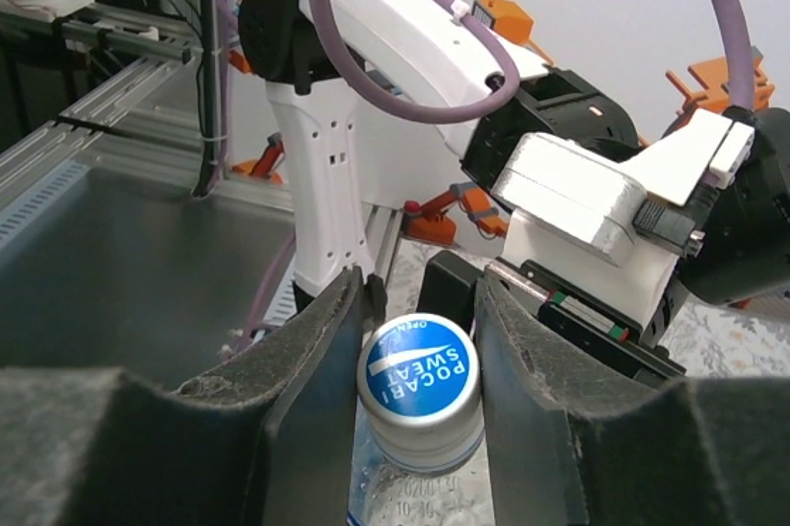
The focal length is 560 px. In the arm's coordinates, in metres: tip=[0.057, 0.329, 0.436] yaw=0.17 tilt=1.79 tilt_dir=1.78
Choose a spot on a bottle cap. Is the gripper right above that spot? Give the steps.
Bottle cap: at (418, 371)
Where the gripper would land: below the image
Offset right in the image ≈ -0.001 m
Offset up in the image ≈ -0.029 m, ignoring height (the point only appears above the landing spot because of the viewpoint)
Image right, in the arm's axes = (cos(yaw), sin(yaw)) = (cos(0.17), sin(0.17)) = (0.986, 0.169)
Image up, in the arm's axes = (-sin(yaw), cos(yaw)) = (-0.169, 0.986)
Move = offset right × image right + offset up × image up = -0.001 × (0.986, 0.169) + (-0.029) × (-0.169, 0.986) = (0.004, -0.029) m
Target = tip + move = (0.057, 0.329) + (0.004, -0.029) = (0.061, 0.300) m
Distance to move = √(0.004² + (-0.029)²) = 0.029 m
Lined up (within 0.02 m)? 0.029 ≥ 0.02, so no
